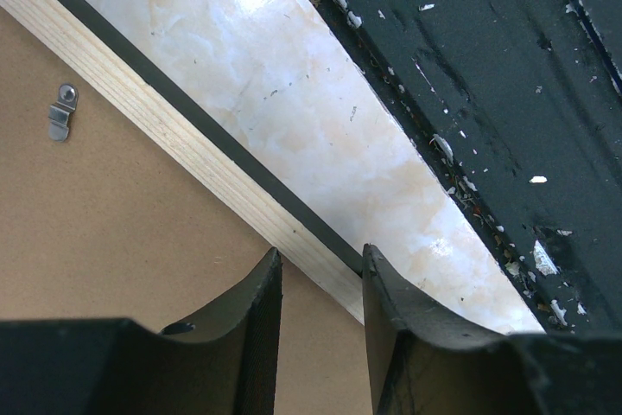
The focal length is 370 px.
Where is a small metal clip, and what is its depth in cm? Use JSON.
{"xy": [62, 108], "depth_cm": 14.1}
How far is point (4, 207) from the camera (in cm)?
15.8
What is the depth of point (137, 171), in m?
0.15
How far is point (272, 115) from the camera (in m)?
0.15
